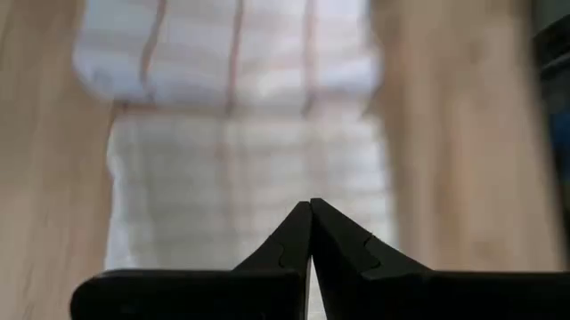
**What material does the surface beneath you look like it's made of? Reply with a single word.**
Wood

**How far does the spot at pixel column 235, row 146 lie from the point of view of this shot?**
24.3 cm

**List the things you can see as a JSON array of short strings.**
["pale striped cloth", "brown wood-like surface", "black gripper", "dark blurry area at the right edge"]

**distance the spot at pixel column 193, row 52 and the spot at pixel column 354, row 94**
15.3 cm

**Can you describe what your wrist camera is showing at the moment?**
The view is blurry and looks down at pale fabric with stripes, part of it folded or bunched toward the top. It lies on a brown, wood-like surface, and there is something dark at the right edge. My black gripper is visible at the bottom.

**Looking at this photo, is the point located at column 240, row 178 or the spot at pixel column 481, row 26 farther from where the picture was taken?**
the spot at pixel column 481, row 26

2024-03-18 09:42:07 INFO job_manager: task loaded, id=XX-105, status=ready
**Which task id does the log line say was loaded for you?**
The loaded task id is XX-105.

**Please compute the straight-line distance between the spot at pixel column 185, row 75 and the point located at column 240, row 178.**
10.4 cm

